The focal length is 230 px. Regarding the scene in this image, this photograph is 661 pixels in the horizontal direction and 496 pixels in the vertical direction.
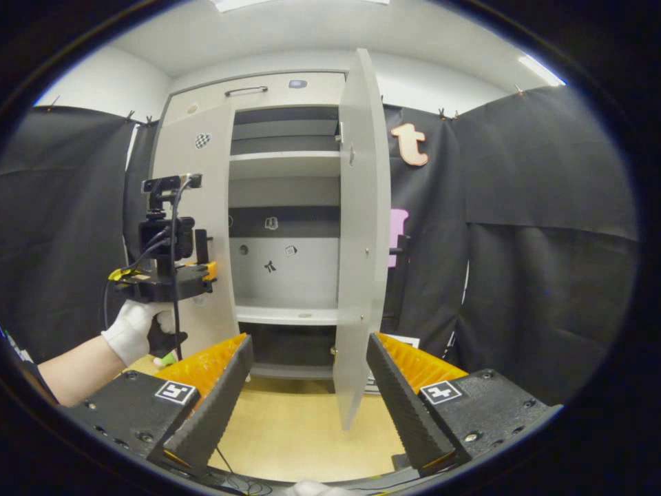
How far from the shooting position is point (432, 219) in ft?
3.386

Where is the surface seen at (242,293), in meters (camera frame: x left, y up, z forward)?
(0.348, -0.208, 0.812)

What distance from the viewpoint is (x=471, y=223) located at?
3.264ft

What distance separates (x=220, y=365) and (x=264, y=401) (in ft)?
2.328

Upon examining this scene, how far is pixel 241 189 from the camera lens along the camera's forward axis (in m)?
0.733

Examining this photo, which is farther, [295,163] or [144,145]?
[144,145]

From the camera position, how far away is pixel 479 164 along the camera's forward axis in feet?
2.855

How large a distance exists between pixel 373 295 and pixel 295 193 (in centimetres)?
62.0

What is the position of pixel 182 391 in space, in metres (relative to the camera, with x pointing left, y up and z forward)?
(0.057, -0.065, 0.054)

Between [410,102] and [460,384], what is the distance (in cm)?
142.4

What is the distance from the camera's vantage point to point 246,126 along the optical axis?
538mm

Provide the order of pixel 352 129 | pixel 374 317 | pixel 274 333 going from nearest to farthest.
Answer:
pixel 374 317 < pixel 352 129 < pixel 274 333

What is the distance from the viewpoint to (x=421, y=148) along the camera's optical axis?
0.984m

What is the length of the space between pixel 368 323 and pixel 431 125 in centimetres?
126.7

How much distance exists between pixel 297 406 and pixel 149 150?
1.514 m

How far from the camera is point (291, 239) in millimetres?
797

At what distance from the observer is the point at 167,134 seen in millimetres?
388

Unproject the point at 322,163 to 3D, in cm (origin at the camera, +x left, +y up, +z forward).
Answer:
(1.5, 23.3, 50.2)

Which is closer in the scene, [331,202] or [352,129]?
[352,129]

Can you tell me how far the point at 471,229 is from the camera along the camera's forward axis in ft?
3.292

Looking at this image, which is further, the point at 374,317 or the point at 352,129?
the point at 352,129

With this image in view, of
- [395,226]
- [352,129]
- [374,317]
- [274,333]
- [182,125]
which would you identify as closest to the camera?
[374,317]

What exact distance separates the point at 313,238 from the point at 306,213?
0.109 m
